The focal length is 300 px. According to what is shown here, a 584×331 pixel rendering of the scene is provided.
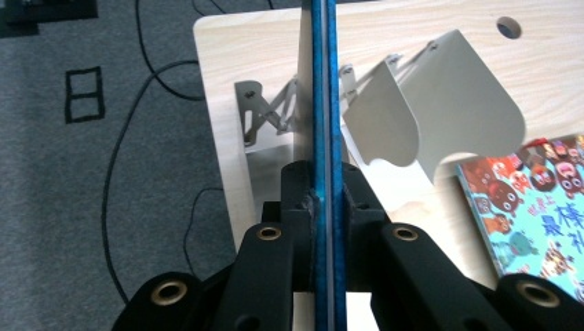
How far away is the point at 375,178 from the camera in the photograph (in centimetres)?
41.8

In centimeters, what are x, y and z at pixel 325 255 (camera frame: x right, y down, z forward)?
(0.9, 2.4, 8.1)

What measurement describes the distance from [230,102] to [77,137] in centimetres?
83.8

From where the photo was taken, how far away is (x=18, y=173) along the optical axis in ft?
3.034

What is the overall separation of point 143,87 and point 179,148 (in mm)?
263

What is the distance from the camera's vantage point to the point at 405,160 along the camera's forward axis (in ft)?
1.034

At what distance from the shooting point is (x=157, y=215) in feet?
3.126

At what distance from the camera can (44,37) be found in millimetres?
1056

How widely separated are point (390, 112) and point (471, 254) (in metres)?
0.249

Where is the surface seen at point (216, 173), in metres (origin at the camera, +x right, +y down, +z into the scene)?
(-0.255, 0.025, 1.015)

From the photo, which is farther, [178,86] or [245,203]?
[178,86]

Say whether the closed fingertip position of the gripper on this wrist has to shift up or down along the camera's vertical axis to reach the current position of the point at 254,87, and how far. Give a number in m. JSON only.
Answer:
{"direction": "up", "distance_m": 0.073}

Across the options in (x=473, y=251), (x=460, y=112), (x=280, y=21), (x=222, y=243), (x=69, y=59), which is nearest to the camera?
(x=460, y=112)

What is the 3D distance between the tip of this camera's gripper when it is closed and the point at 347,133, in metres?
0.325

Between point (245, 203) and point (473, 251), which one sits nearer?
point (245, 203)

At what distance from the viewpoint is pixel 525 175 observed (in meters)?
0.419

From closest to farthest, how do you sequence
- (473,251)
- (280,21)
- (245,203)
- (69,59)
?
(245,203) → (473,251) → (280,21) → (69,59)

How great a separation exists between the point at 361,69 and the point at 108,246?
0.896 metres

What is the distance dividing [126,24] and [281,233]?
133.2cm

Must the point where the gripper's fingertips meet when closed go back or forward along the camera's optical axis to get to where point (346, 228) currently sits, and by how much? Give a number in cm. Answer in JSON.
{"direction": "back", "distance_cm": 3.3}

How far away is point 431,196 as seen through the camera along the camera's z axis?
424 millimetres

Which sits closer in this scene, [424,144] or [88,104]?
[424,144]

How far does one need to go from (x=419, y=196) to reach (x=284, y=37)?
31.0 cm

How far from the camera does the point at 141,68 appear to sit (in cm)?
107.5

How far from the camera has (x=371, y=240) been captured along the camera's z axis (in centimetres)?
7.8

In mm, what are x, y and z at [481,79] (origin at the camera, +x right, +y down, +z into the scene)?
(185, -85, 291)

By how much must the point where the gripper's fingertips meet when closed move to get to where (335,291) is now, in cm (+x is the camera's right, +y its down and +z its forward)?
(0.2, 2.5, -3.6)
